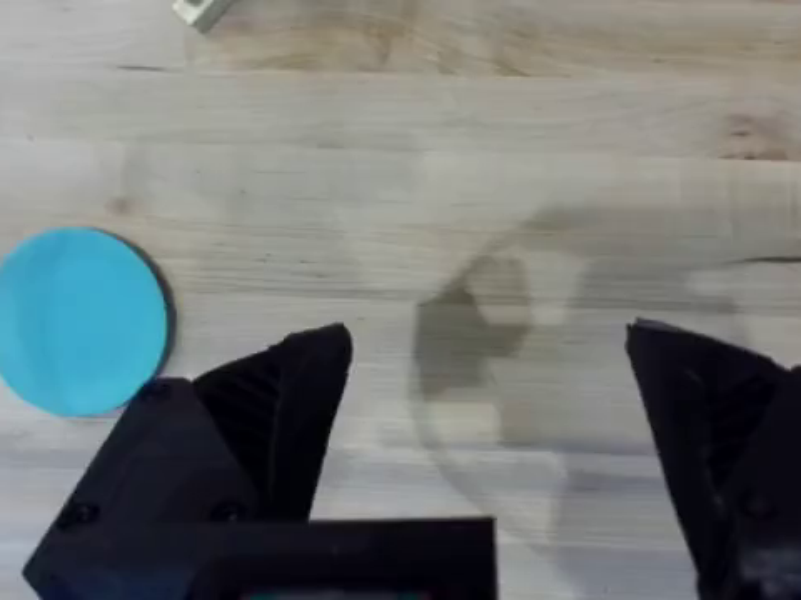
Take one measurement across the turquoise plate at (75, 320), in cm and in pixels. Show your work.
True size: about 12.0 cm
Edge pixels: (9, 387), (144, 253)
Size in the image = sqrt((144 - 9)^2 + (387 - 253)^2) = 190 px
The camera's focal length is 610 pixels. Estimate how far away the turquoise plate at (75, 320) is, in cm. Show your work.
Depth = focal length * true size / size in the image = 610 * 12.0 / 190 = 38.5 cm
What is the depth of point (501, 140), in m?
0.364
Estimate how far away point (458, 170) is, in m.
0.366
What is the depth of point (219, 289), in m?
0.374
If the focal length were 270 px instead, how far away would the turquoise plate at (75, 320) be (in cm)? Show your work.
Depth = focal length * true size / size in the image = 270 * 12.0 / 190 = 17.1 cm
